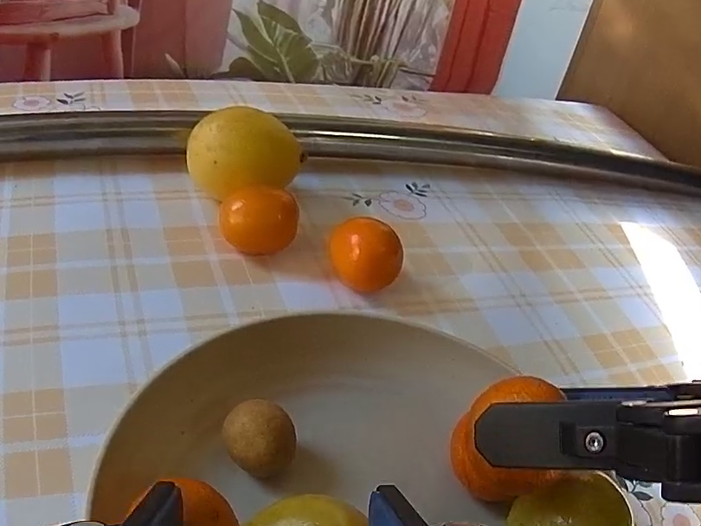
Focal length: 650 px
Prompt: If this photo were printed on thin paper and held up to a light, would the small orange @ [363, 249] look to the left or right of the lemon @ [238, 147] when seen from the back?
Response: left

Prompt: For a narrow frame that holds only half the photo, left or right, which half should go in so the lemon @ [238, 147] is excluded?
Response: right

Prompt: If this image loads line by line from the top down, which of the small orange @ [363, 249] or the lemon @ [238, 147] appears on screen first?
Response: the lemon

